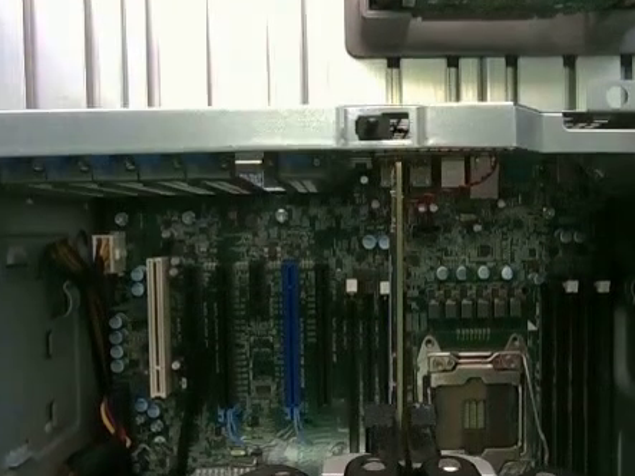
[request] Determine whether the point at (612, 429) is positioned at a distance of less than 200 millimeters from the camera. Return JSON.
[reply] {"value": false}
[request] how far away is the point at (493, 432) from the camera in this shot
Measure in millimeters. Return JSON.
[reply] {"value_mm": 351}
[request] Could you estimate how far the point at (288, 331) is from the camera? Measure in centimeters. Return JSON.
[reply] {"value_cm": 35.7}
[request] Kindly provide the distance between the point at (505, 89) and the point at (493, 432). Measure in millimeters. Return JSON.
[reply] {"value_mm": 226}
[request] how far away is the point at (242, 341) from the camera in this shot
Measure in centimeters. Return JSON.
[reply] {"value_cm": 36.3}
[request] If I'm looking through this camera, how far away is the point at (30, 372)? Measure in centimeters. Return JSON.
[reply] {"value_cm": 29.3}
